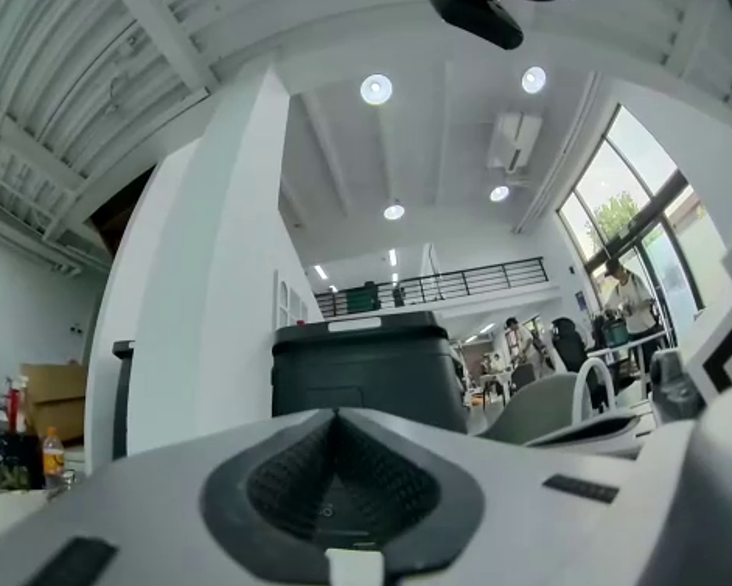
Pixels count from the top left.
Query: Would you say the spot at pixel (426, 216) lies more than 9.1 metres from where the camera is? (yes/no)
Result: no
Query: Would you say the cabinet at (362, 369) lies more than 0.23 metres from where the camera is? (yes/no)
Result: yes
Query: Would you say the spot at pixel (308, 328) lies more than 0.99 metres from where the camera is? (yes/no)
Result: no
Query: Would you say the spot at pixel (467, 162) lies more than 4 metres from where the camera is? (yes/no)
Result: yes
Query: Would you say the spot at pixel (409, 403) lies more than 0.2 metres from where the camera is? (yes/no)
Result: yes
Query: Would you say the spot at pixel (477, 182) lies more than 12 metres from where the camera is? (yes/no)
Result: no
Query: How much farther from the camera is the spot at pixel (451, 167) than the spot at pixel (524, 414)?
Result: 5.0 metres
